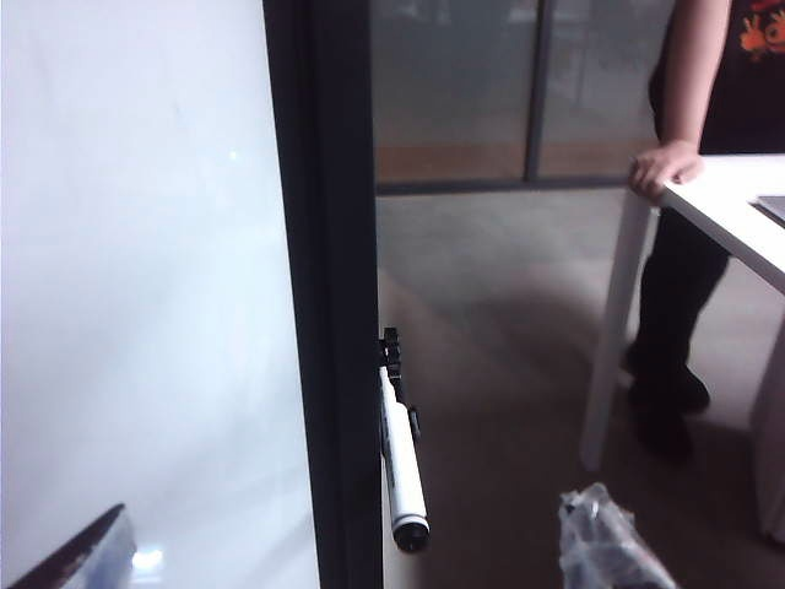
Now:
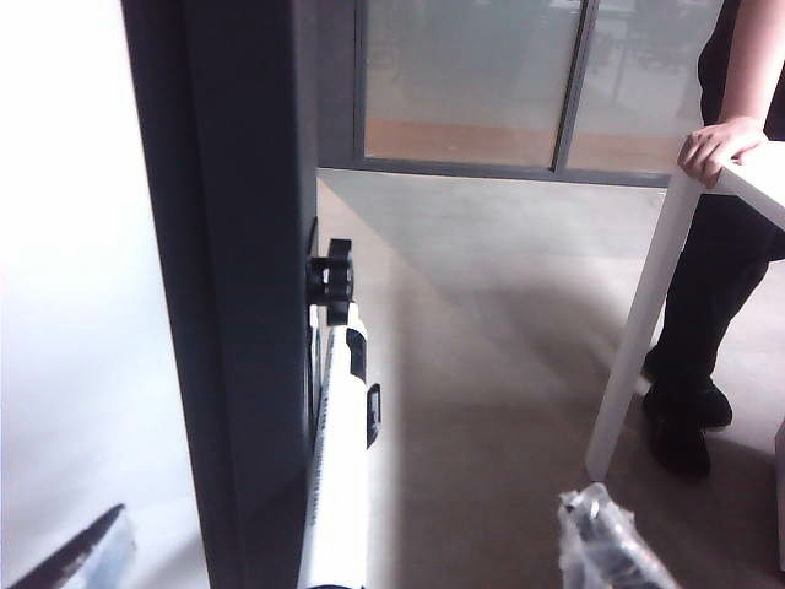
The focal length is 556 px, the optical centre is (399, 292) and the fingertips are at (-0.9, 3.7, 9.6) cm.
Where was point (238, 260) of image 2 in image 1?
[347, 351]
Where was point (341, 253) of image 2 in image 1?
[392, 338]
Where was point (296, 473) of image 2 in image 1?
[376, 465]
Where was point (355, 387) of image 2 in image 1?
[400, 409]
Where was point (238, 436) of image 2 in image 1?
[343, 445]
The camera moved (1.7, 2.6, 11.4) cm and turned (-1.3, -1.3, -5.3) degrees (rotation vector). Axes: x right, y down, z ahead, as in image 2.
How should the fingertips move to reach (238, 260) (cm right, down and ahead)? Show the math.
In image 1: (347, 351)
Lens distortion: small
With the camera's turn undone = (347, 351) rotated by (1.3, 1.3, 5.3) degrees = (355, 334)
Parallax in x = 355 - 238 = 117 px
Pixels from centre = 355 - 399 = -44 px
Depth = (focal length * move right - pixels from centre * move ahead) / parallax = (556 * 1.7 - (-44) * 11.4) / 117 = (945.2 - (-501.6)) / 117 = 1446.8 / 117 = 12.4 cm
Right of the camera = (x - centre x) * depth / focal length = (238 - 399) * 12.4 / 556 = -3.6 cm
Down from the camera = (y - centre y) * depth / focal length = (260 - 292) * 12.4 / 556 = -0.7 cm
From the fingertips = (right, down, depth) - fingertips = (-3.6, -0.7, 12.4) - (-0.9, 3.7, 9.6) = (-2.7, -4.4, 2.8) cm
Between the fingers? no
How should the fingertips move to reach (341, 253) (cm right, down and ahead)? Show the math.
In image 1: (392, 338)
Lens distortion: small
With the camera's turn undone = (392, 338) rotated by (1.3, 1.3, 5.3) degrees = (401, 325)
Parallax in y = 325 - 253 = 72 px
Pixels from centre = 325 - 292 = 33 px
Depth = (focal length * move down - pixels from centre * move ahead) / parallax = (556 * 2.6 - 33 * 11.4) / 72 = (1445.6 - 376.2) / 72 = 1069.4 / 72 = 14.9 cm
Right of the camera = (x - centre x) * depth / focal length = (341 - 399) * 14.9 / 556 = -1.6 cm
Down from the camera = (y - centre y) * depth / focal length = (253 - 292) * 14.9 / 556 = -1.0 cm
From the fingertips = (right, down, depth) - fingertips = (-1.6, -1.0, 14.9) - (-0.9, 3.7, 9.6) = (-0.7, -4.7, 5.3) cm
Between the fingers? no
